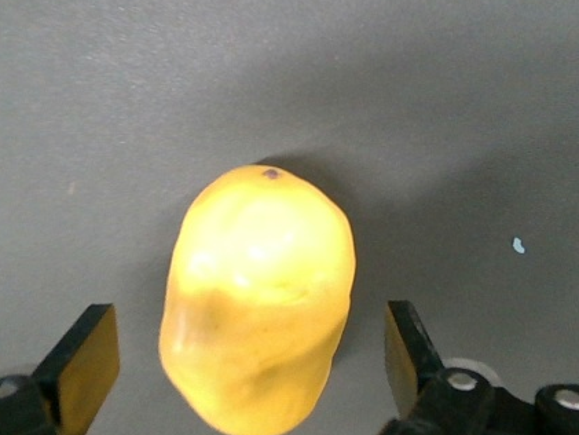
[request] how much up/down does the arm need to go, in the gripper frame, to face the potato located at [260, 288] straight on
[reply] 2.2 centimetres up.
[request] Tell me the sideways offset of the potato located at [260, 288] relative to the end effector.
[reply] 0.3 centimetres right.
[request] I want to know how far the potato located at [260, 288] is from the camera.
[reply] About 15.2 centimetres.
